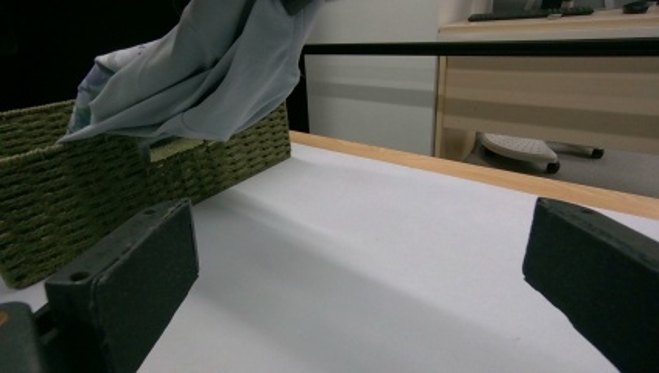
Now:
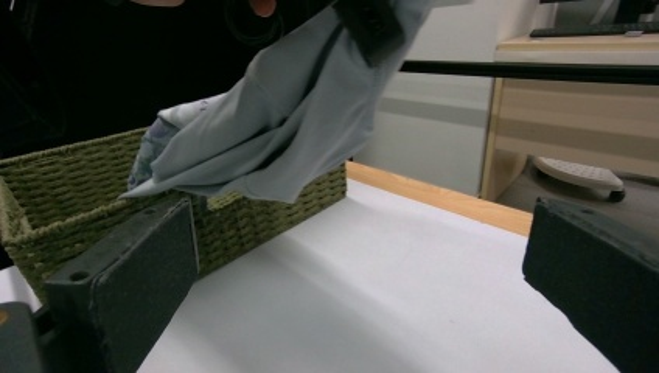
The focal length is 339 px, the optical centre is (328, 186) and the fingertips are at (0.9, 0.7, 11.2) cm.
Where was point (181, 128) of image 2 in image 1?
[119, 70]
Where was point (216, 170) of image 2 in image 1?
[154, 109]
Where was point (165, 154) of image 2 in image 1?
[103, 93]
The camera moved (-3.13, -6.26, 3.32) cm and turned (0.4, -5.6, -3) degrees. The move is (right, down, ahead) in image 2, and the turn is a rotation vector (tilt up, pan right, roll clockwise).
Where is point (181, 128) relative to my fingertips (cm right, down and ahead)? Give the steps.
In image 1: (119, 70)
Lens distortion: small
With the camera's turn undone = (119, 70) rotated by (-0.4, 5.6, 3) degrees = (168, 69)
Parallax in y = 69 - 128 = -59 px
Pixels from centre = 69 - 186 = -117 px
Depth = (focal length · move down - pixels from centre · move ahead) / parallax = (339 · (-6.26) - (-117) · 3.32) / (-59) = (-2122.14 - (-388.44)) / (-59) = -1733.7 / (-59) = 29.4 cm
Right of the camera = (x - centre x) · depth / focal length = (181 - 328) · 29.4 / 339 = -12.7 cm
Down from the camera = (y - centre y) · depth / focal length = (128 - 186) · 29.4 / 339 = -5.0 cm
Offset = (right, down, depth) - fingertips = (-12.7, -5.0, 29.4) - (0.9, 0.7, 11.2) = (-13.6, -5.7, 18.2) cm
Would the fingertips close on that exact spot? no
